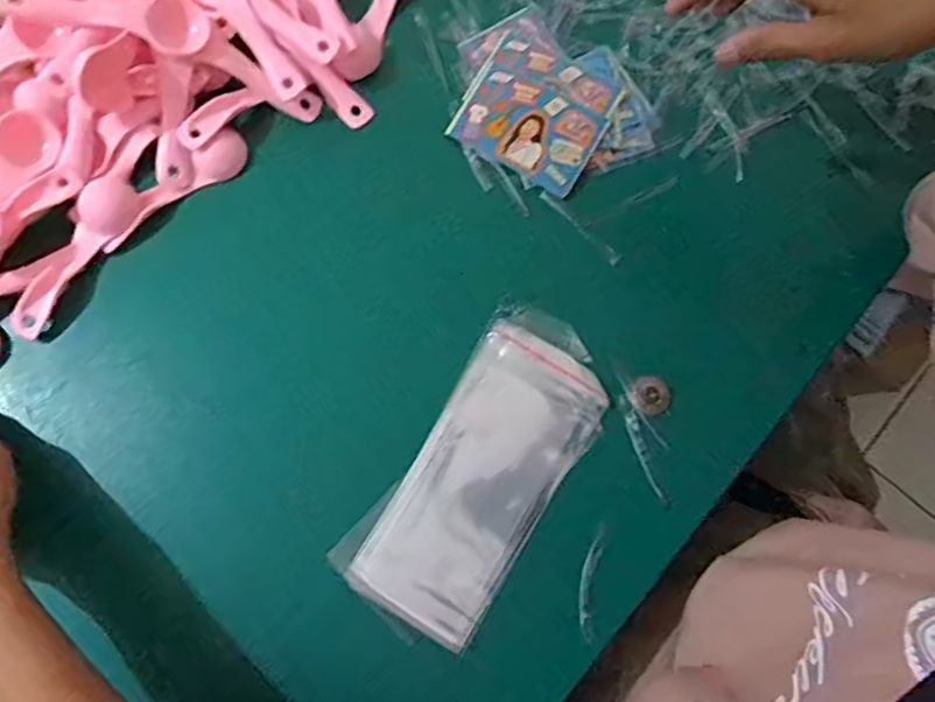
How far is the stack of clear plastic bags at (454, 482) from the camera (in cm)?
39.1
